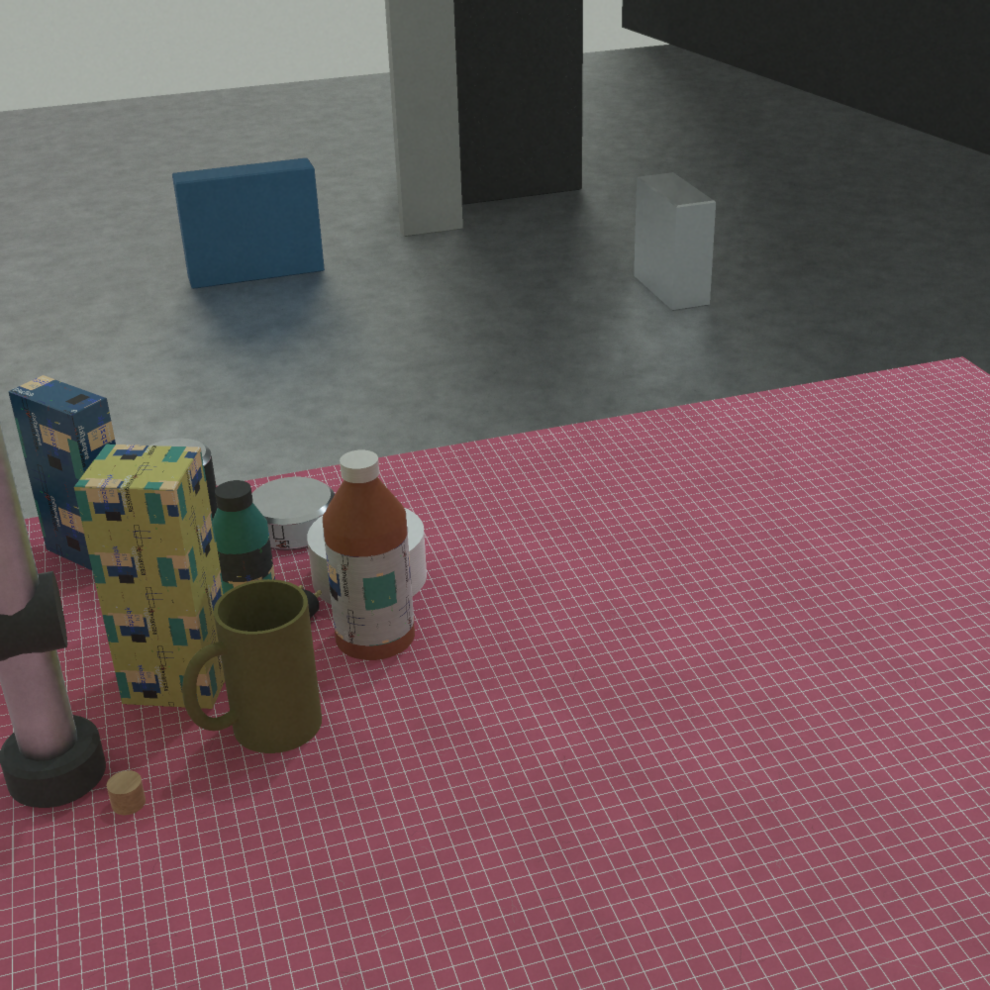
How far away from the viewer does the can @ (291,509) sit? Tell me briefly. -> Maybe 123.5 cm.
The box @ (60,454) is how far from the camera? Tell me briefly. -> I'd say 115.9 cm.
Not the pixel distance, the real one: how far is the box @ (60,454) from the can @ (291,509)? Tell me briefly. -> Roughly 21.1 cm.
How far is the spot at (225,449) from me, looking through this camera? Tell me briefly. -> It's roughly 270.3 cm from the lens.
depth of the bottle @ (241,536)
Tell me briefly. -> Roughly 109.9 cm.
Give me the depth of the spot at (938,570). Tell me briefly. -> The camera is 118.1 cm from the spot at (938,570).
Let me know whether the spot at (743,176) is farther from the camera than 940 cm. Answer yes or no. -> No
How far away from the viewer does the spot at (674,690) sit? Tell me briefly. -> Around 104.8 cm.
